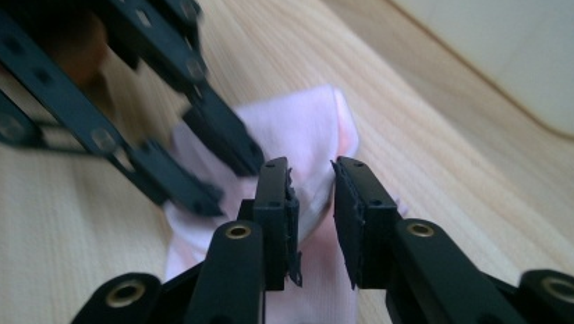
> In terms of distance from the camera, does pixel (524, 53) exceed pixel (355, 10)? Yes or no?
no
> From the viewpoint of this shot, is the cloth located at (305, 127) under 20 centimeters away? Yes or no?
yes
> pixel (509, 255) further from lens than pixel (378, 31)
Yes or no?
no
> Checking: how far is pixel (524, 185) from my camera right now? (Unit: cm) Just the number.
14.6
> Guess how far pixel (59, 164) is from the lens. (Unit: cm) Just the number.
15.6
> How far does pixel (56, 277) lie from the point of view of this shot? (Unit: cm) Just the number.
12.8
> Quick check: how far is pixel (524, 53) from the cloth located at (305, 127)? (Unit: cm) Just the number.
11.9
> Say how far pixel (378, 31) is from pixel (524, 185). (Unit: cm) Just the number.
12.8
